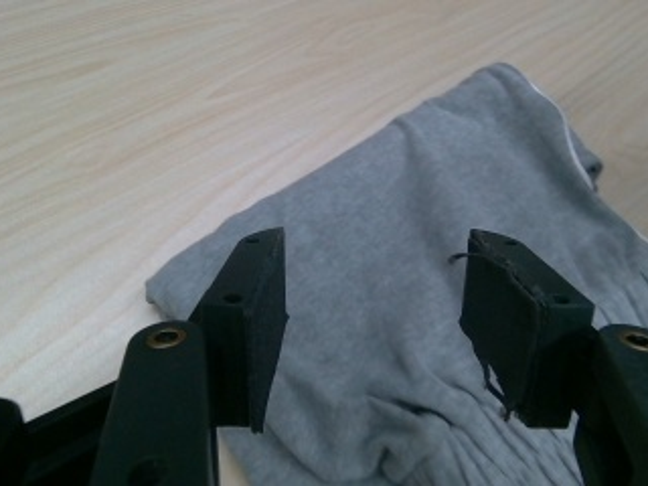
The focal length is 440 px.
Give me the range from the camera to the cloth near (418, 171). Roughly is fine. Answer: ~9 inches
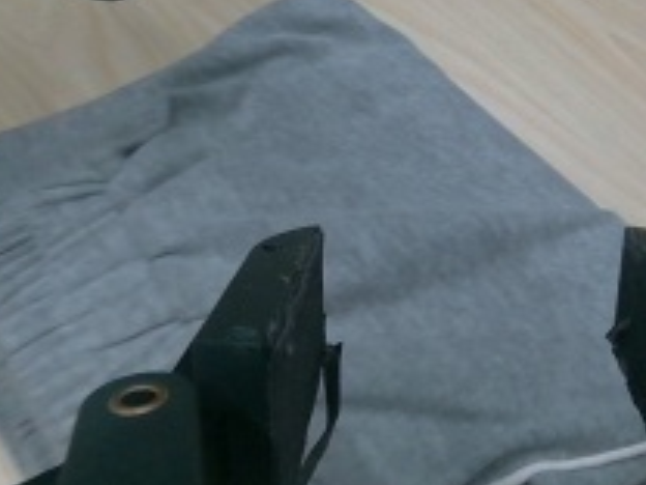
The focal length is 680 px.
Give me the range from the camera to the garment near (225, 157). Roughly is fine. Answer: ~9 inches
